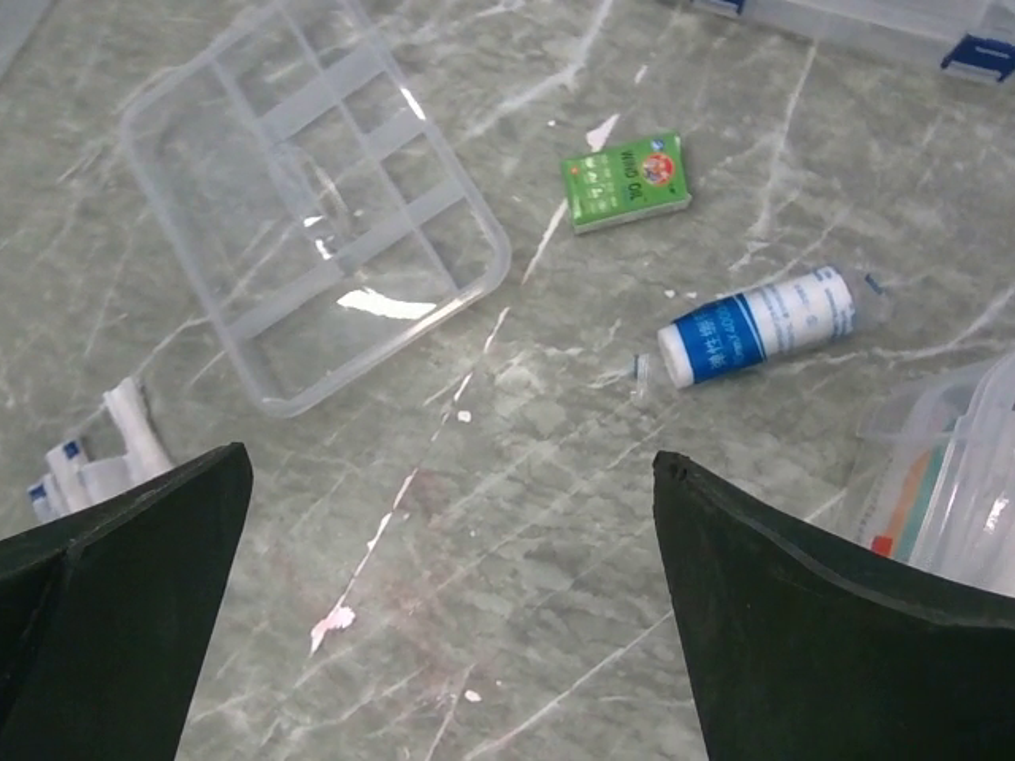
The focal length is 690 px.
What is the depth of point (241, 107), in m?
0.404
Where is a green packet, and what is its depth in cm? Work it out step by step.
Pixel: (625, 181)
Edge pixels: (568, 195), (684, 168)
Span in the image = √((684 - 568)² + (195 - 168)²) = 119 px
Physical span ≈ 5.7 cm
Distance = focal length × physical span / span in the image = 690 × 5.7 / 119 = 33.1 cm
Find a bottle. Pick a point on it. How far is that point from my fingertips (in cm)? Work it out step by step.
Where the fingertips would meet: at (445, 464), depth ≈ 14.9 cm
Bottle: at (779, 317), depth ≈ 30.4 cm
Forward = object depth - fingertip depth = 30.4 - 14.9 = 15.5 cm
Right of the fingertips ≈ 14.2 cm
Down from the fingertips ≈ -4.5 cm
Distance = √(forward² + right² + down²) = √(15.5² + 14.2² + (-4.5)²) = 21.5 cm
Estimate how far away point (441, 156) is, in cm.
37.6
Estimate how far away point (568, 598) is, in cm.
34.4
